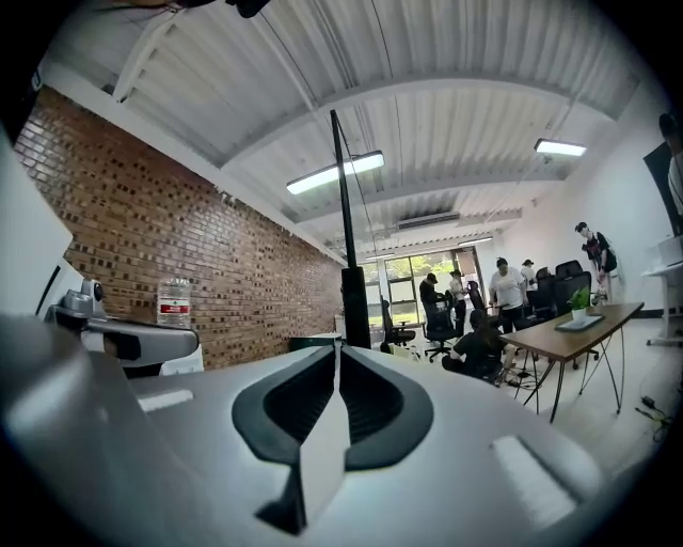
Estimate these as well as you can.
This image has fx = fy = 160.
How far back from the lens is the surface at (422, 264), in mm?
3766

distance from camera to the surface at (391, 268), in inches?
155.8

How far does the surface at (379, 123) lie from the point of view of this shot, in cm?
116.7

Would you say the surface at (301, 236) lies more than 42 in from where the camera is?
Yep.

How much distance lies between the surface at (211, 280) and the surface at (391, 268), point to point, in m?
3.662

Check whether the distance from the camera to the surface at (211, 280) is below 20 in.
Nope.

